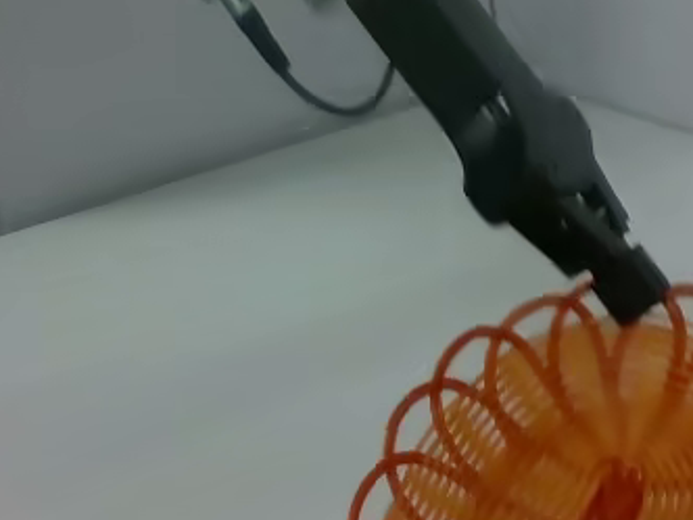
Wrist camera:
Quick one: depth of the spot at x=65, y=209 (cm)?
Roughly 91.8 cm.

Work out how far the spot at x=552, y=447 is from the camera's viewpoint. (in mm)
Its depth is about 428 mm.

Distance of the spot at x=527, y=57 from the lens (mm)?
966 mm from the camera.

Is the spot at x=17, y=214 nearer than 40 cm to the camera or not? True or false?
False.

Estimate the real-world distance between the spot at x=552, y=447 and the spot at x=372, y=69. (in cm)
The distance is about 58.1 cm.

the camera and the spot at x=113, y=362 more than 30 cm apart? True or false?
True.

